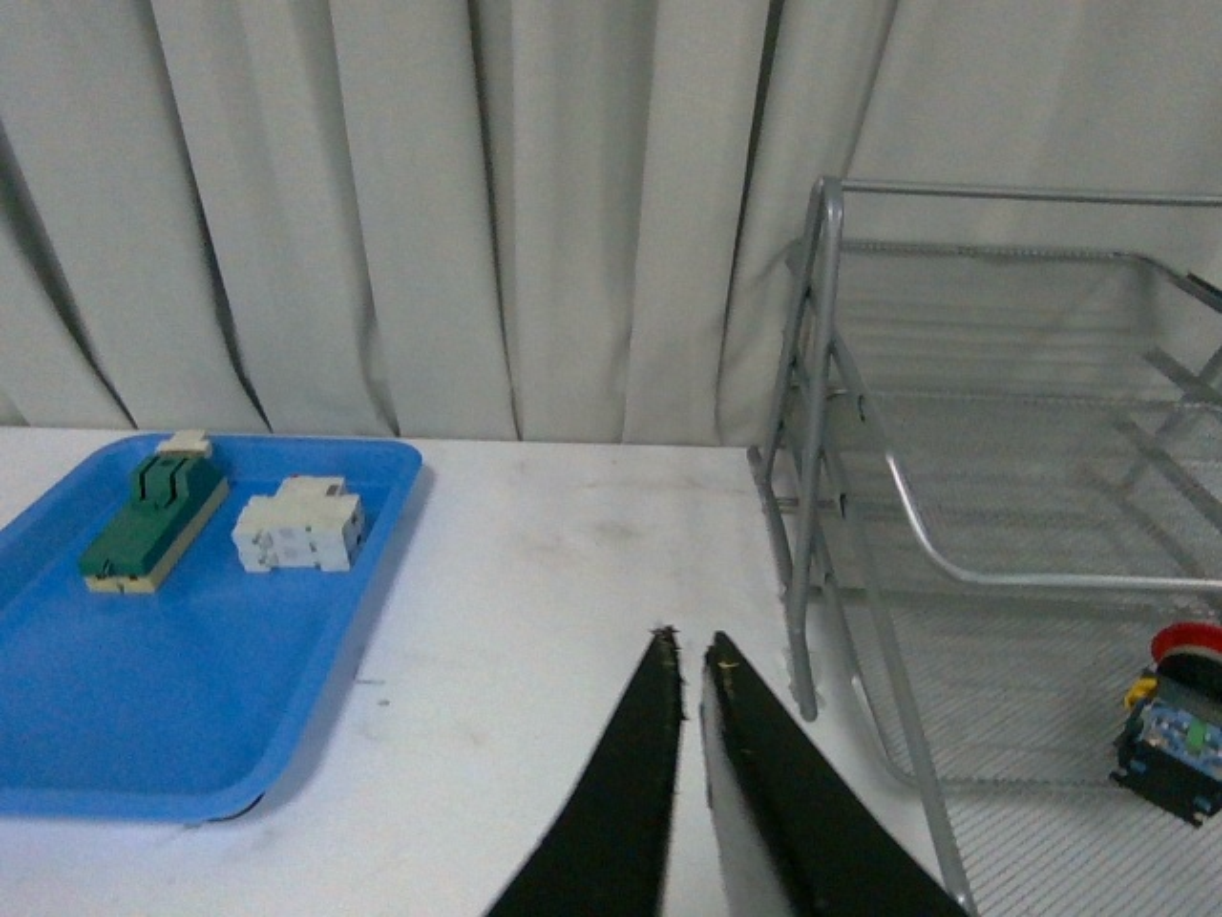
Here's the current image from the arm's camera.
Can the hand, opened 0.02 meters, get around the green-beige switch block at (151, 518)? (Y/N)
N.

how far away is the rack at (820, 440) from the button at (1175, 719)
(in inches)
About 8.2 inches, straight-line.

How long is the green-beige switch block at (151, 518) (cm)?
About 12.8 centimeters, I think.

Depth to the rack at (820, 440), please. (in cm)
Its depth is about 43.5 centimeters.

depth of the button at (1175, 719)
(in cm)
28.6 centimeters from the camera.

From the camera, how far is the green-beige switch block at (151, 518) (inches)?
20.9 inches, roughly.

